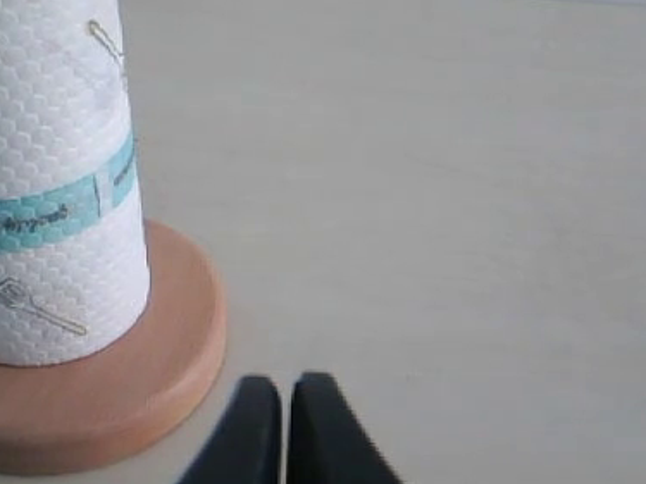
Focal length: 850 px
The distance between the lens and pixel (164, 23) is 0.57 m.
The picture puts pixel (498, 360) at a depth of 0.35 m.
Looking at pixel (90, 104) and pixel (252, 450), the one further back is pixel (90, 104).
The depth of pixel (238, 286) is 0.38 m.
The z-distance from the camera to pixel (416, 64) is 0.55 m.
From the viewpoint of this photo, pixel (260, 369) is 0.34 m away.
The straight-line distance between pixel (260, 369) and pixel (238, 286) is 0.05 m.
